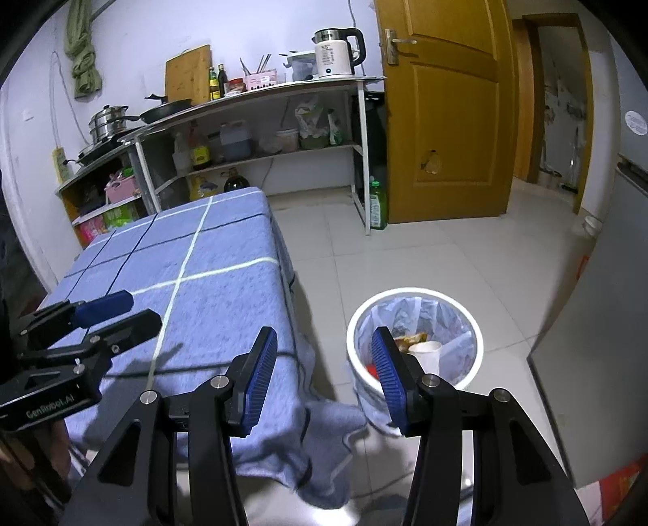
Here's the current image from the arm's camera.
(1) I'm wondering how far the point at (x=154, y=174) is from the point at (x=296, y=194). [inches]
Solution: 33.8
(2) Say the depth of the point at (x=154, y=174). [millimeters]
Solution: 960
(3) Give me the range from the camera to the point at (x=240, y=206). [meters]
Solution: 0.514
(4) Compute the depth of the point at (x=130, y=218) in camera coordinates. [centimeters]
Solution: 105.0
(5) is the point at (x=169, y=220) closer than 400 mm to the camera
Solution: no
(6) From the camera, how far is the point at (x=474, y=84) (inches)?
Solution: 30.7
